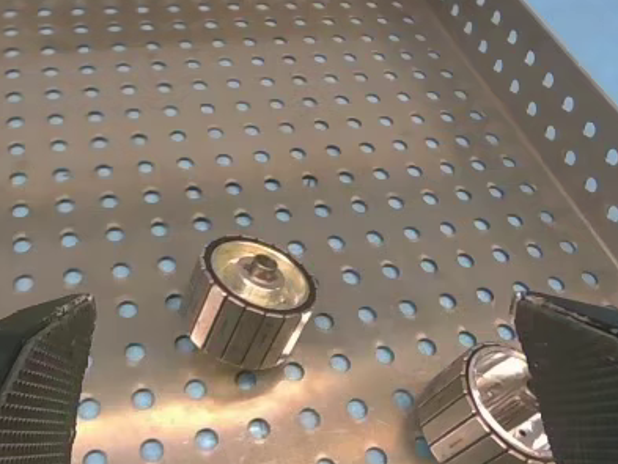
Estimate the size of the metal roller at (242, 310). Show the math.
Physical size ≈ 3.7 cm
Opposite edges: (219, 357), (274, 248)
Size in the image = √((274 − 219)² + (357 − 248)²) = 122 px
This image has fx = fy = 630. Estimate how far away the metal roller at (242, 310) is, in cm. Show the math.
Depth = focal length × physical size ÷ size in the image = 630 × 3.7 ÷ 122 = 19.1 cm
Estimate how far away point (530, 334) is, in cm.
9.9
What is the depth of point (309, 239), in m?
0.233
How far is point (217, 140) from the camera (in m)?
0.260
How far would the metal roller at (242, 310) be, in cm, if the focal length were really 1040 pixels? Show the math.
Depth = focal length × physical size ÷ size in the image = 1040 × 3.7 ÷ 122 = 31.5 cm
